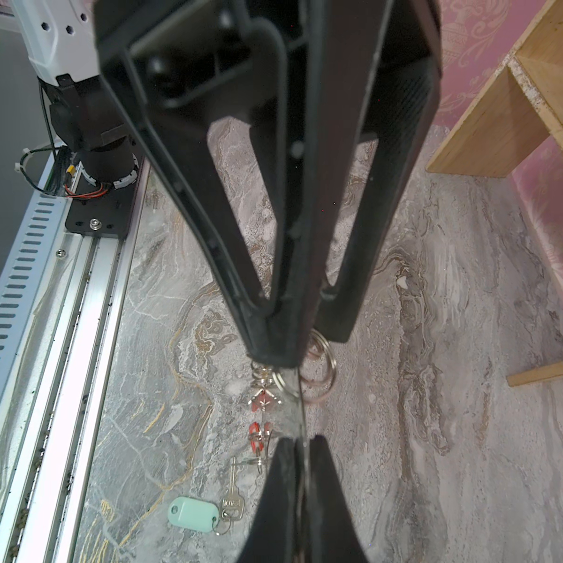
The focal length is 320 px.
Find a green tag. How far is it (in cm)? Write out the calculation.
Position in the image: (190, 513)
Edge pixels: (168, 508), (217, 520)
Apparent size = sqrt((217 - 168)^2 + (520 - 508)^2) = 50 px
True size ≈ 4.9 cm
Distance = focal length * true size / apparent size = 320 * 4.9 / 50 = 31.4 cm
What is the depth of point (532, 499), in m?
0.40
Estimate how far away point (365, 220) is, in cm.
9.7
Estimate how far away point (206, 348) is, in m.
0.38
